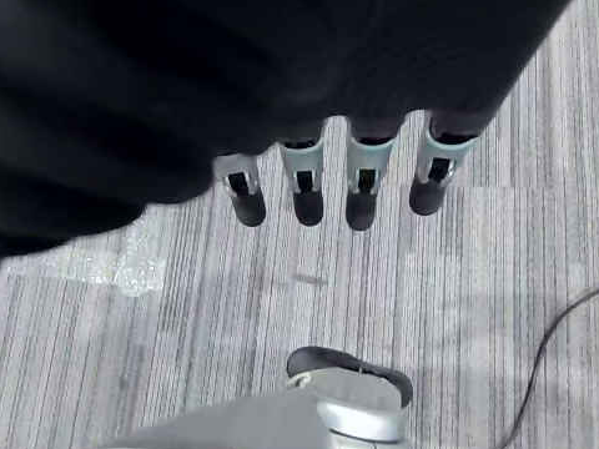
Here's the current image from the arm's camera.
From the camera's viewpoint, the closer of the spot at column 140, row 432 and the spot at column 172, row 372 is the spot at column 140, row 432.
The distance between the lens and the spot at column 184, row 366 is 637 millimeters.
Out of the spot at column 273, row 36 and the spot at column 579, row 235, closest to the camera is the spot at column 273, row 36.
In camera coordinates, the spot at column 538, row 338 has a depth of 595 millimeters.
